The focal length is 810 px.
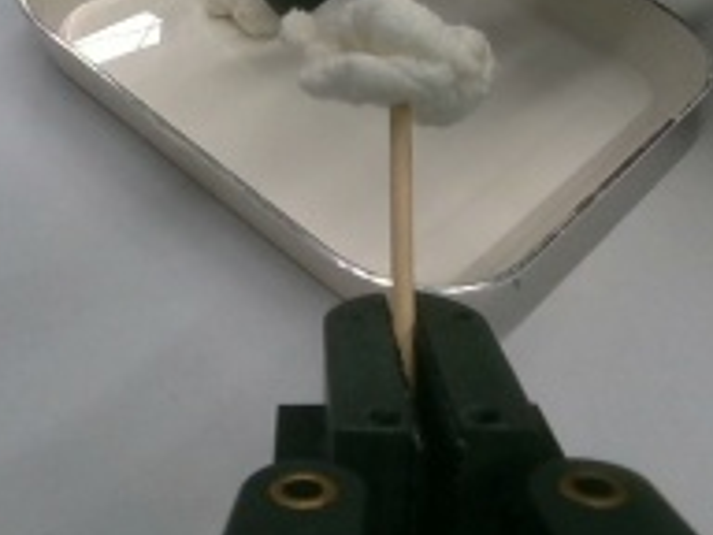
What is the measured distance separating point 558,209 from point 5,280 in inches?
5.21

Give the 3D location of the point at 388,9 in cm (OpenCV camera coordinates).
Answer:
(0.3, -2.6, 8.4)

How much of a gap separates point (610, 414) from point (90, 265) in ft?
0.380

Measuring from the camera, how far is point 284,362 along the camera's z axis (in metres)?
0.165

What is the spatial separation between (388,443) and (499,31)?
0.203 metres

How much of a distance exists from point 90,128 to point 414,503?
0.151 meters

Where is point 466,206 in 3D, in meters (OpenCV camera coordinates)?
(0.027, -0.015, 0.203)

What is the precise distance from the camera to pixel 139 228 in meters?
0.180

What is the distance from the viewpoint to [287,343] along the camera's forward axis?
168 mm

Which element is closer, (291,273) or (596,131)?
(291,273)

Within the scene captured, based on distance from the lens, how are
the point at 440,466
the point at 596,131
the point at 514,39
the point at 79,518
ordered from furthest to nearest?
the point at 514,39, the point at 596,131, the point at 79,518, the point at 440,466

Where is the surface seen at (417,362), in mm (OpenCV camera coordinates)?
(7, 11, 93)

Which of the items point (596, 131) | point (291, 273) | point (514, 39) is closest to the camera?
point (291, 273)

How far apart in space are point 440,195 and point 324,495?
142 mm

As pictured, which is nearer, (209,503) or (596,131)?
(209,503)

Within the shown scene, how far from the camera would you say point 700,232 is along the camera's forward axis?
21.7 centimetres

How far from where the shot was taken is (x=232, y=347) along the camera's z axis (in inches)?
6.50

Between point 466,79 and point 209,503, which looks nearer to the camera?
point 466,79

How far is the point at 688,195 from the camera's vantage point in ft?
0.740

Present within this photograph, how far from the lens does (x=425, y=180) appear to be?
0.206 metres

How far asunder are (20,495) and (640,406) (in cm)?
12.7

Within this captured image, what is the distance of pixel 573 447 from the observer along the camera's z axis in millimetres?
166

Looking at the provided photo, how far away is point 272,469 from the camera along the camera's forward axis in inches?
2.84
